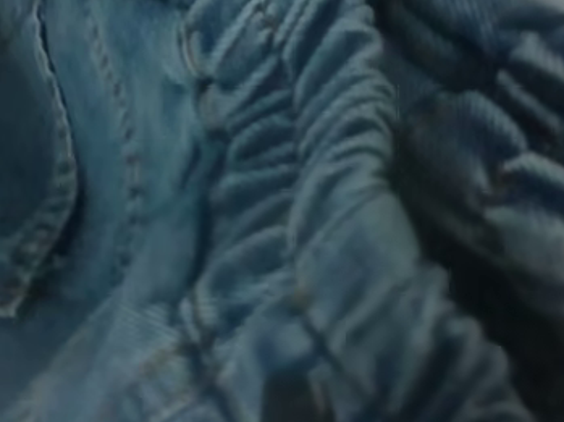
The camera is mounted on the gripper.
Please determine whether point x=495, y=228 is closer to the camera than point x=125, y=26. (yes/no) Yes
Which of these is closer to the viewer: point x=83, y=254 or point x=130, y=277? Point x=130, y=277
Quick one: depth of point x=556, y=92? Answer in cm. Around 13.9 cm
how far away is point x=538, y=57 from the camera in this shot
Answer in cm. Around 14.3 cm
